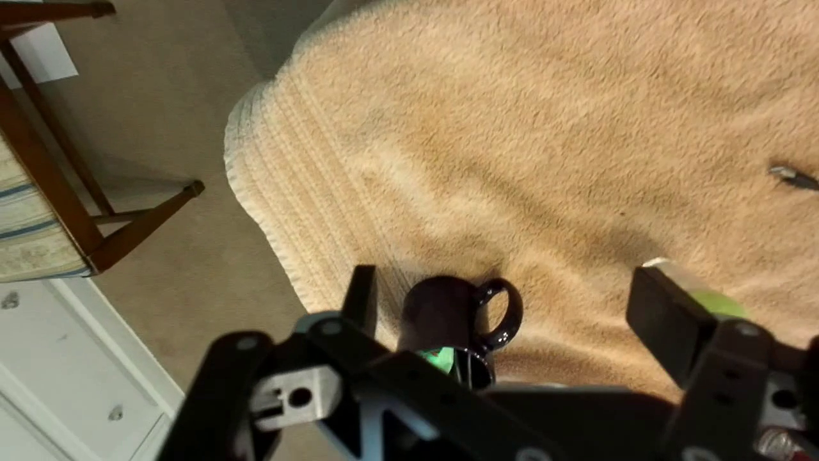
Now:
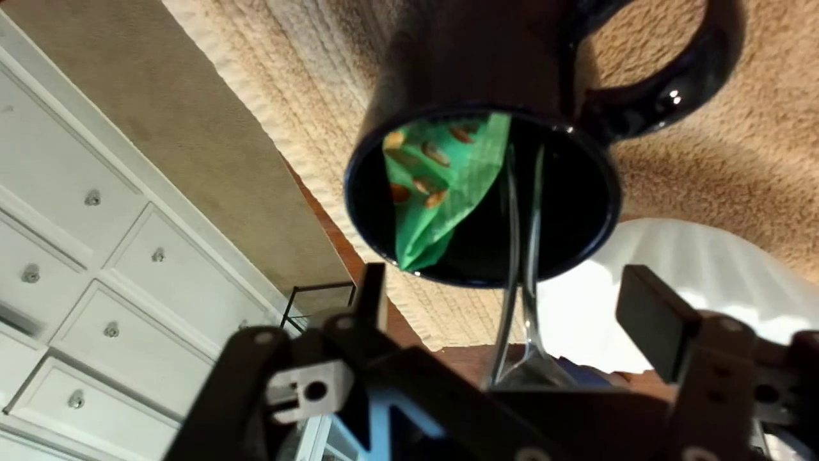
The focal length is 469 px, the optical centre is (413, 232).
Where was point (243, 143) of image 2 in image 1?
hidden
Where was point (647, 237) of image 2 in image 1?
hidden
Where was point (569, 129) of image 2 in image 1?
[463, 350]
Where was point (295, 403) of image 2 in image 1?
on the gripper
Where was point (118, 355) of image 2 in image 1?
out of view
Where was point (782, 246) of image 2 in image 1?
hidden
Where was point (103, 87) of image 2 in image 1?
[142, 313]
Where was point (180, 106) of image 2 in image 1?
[206, 324]
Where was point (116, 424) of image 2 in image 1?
out of view
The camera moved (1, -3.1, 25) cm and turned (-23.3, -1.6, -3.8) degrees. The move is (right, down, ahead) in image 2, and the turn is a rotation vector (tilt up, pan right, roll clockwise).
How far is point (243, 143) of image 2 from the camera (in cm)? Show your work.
Same point in image 1: hidden, so can't triangulate
Estimated depth ≈ 136.8 cm
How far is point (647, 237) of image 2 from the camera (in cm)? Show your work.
Same point in image 1: hidden, so can't triangulate
Estimated depth ≈ 21.6 cm
